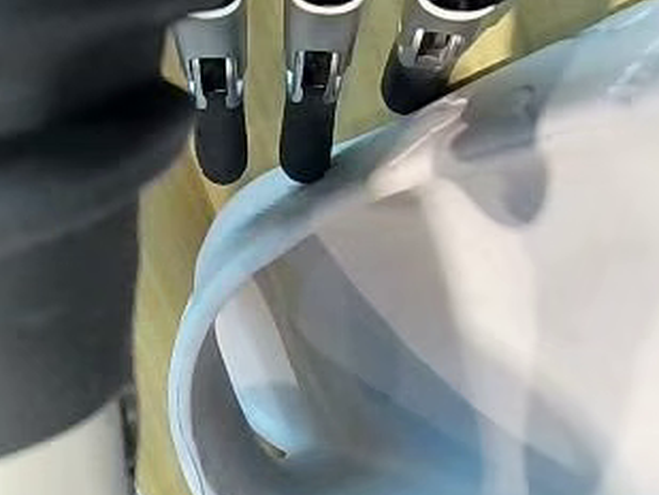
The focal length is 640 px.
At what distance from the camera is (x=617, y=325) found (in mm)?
151

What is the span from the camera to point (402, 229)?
15.5 cm

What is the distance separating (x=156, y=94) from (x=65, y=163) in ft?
0.039

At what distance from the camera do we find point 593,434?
16.3 centimetres

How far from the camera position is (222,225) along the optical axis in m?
0.155

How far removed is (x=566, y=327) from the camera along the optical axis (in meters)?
0.157

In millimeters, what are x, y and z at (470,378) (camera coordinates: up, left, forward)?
(-33, -35, 171)

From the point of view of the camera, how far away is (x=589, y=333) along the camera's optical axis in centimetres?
15.5

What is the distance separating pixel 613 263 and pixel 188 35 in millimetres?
99

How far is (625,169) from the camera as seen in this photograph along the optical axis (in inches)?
4.81

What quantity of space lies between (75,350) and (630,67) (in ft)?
0.323

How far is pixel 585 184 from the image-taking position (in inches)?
5.09

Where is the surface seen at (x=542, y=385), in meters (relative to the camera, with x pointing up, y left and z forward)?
(-0.033, -0.052, 0.167)

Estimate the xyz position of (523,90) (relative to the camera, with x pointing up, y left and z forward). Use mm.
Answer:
(29, -35, 119)

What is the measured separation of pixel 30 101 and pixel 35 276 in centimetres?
1.4

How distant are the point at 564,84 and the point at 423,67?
2.6 centimetres

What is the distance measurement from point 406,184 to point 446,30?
0.030 m

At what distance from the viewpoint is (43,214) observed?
0.152 feet
